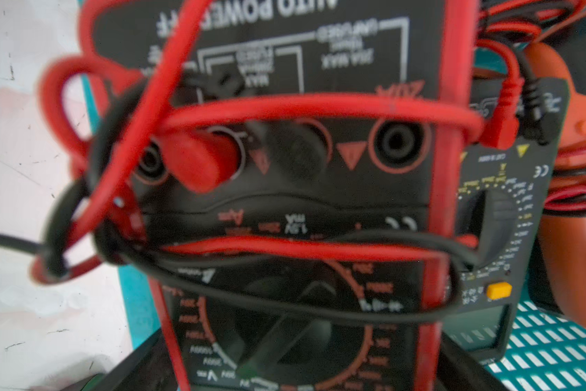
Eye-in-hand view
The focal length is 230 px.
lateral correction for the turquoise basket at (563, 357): right
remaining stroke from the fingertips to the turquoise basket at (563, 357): 3.7 centimeters
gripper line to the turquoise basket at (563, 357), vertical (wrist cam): 7.9 centimeters down
